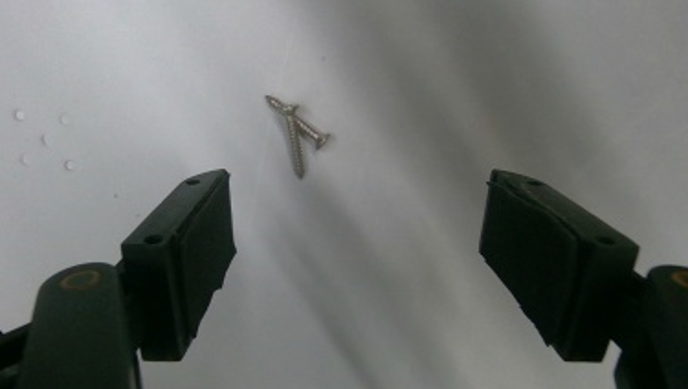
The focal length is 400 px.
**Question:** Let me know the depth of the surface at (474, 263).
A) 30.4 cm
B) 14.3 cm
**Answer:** B

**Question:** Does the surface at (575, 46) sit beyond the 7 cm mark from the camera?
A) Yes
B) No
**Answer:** A

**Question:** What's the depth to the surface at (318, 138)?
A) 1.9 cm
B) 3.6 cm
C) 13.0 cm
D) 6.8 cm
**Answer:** C

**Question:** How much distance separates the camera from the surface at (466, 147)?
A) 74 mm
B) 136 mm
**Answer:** B

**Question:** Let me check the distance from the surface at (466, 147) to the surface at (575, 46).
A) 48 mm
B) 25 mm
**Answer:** A

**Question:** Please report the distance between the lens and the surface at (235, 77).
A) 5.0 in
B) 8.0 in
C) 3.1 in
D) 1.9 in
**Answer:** A

